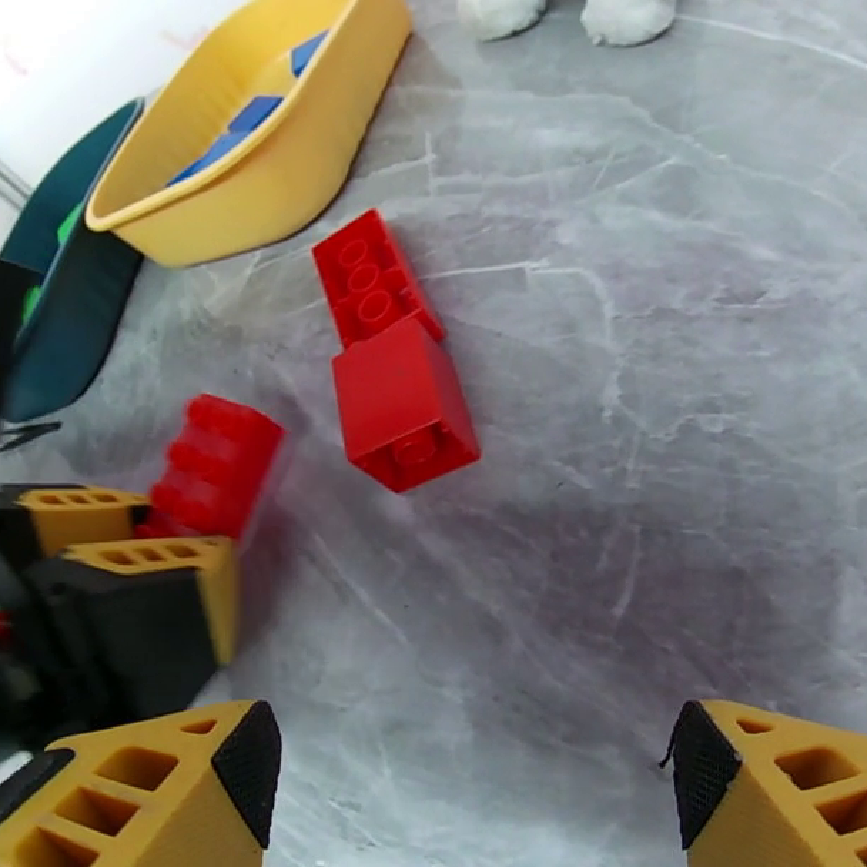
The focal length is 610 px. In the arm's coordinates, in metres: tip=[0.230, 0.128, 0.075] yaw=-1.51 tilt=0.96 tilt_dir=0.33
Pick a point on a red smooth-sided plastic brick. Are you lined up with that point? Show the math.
Red smooth-sided plastic brick: at (374, 293)
Going straight down, the gripper lands at: (572, 718)
Gap right in the image ≈ -0.056 m
Gap up in the image ≈ 0.141 m
Image right, in the arm's axes = (cos(yaw), sin(yaw)) = (cos(-1.51), sin(-1.51)) = (0.061, -0.998)
Image up, in the arm's axes = (-sin(yaw), cos(yaw)) = (0.998, 0.061)
Move = gap right * image right + gap up * image up = -0.056 * (0.061, -0.998) + 0.141 * (0.998, 0.061) = (0.137, 0.064) m
Target = tip + move = (0.230, 0.128) + (0.137, 0.064) = (0.367, 0.192) m
Distance to move = sqrt(0.137^2 + 0.064^2) = 0.151 m
Lined up (within 0.02 m)? 0.151 >= 0.02, so no
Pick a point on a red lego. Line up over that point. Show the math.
Red lego: at (218, 458)
Going straight down, the gripper lands at: (572, 718)
Gap right in the image ≈ -0.101 m
Gap up in the image ≈ 0.078 m
Image right, in the arm's axes = (cos(yaw), sin(yaw)) = (cos(-1.51), sin(-1.51)) = (0.061, -0.998)
Image up, in the arm's axes = (-sin(yaw), cos(yaw)) = (0.998, 0.061)
Move = gap right * image right + gap up * image up = -0.101 * (0.061, -0.998) + 0.078 * (0.998, 0.061) = (0.072, 0.106) m
Target = tip + move = (0.230, 0.128) + (0.072, 0.106) = (0.302, 0.234) m
Distance to move = sqrt(0.072^2 + 0.106^2) = 0.128 m
Lined up before moving (within 0.02 m)? 0.128 >= 0.02, so no
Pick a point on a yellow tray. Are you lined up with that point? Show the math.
Yellow tray: at (250, 200)
Going straight down, the gripper lands at: (572, 718)
Gap right in the image ≈ -0.117 m
Gap up in the image ≈ 0.204 m
Image right, in the arm's axes = (cos(yaw), sin(yaw)) = (cos(-1.51), sin(-1.51)) = (0.061, -0.998)
Image up, in the arm's axes = (-sin(yaw), cos(yaw)) = (0.998, 0.061)
Move = gap right * image right + gap up * image up = -0.117 * (0.061, -0.998) + 0.204 * (0.998, 0.061) = (0.196, 0.129) m
Target = tip + move = (0.230, 0.128) + (0.196, 0.129) = (0.426, 0.257) m
Distance to move = sqrt(0.196^2 + 0.129^2) = 0.235 m
Lined up (within 0.02 m)? 0.235 >= 0.02, so no
